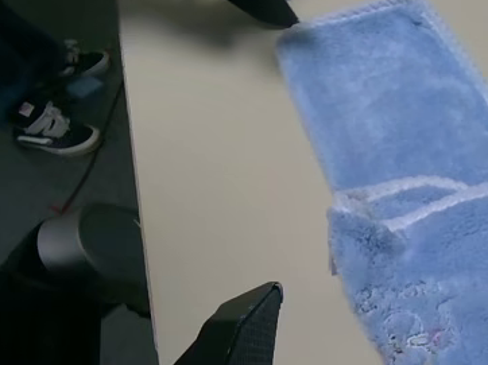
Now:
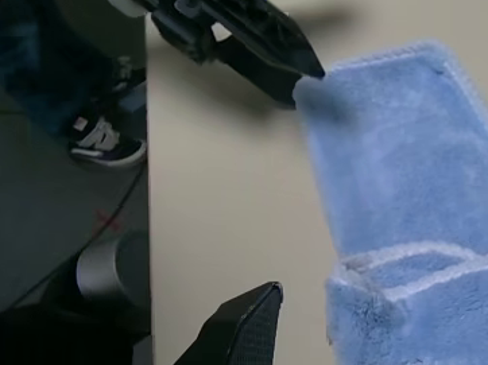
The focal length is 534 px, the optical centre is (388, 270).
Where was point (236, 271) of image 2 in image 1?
[232, 215]
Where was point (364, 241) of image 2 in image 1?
[358, 181]
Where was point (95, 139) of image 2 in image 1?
[43, 125]
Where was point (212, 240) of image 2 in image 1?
[204, 187]
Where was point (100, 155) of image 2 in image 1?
[49, 142]
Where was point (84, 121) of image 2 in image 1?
[30, 107]
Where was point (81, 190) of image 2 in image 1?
[30, 179]
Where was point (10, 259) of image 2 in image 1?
out of view
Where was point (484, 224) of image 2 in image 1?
[473, 160]
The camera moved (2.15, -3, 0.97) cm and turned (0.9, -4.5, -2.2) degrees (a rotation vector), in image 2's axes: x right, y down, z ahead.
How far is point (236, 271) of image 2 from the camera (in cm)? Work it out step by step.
Match in image 1: (232, 215)
Lens distortion: small
Without the rotation = (232, 215) rotated by (-0.9, 4.5, 2.2) degrees = (279, 219)
Shift in y = 219 - 271 = -52 px
Pixels from centre = 219 - 270 = -51 px
Depth = (focal length * move down - pixels from centre * move ahead) / shift = (534 * (-3) - (-51) * 0.97) / (-52) = (-1602 - (-49.47)) / (-52) = -1552.53 / (-52) = 29.9 cm
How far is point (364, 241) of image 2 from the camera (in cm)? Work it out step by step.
Match in image 1: (358, 181)
Lens distortion: small
Without the rotation = (358, 181) rotated by (-0.9, 4.5, 2.2) degrees = (403, 189)
Shift in y = 189 - 241 = -52 px
Pixels from centre = 189 - 270 = -81 px
Depth = (focal length * move down - pixels from centre * move ahead) / shift = (534 * (-3) - (-81) * 0.97) / (-52) = (-1602 - (-78.57)) / (-52) = -1523.43 / (-52) = 29.3 cm
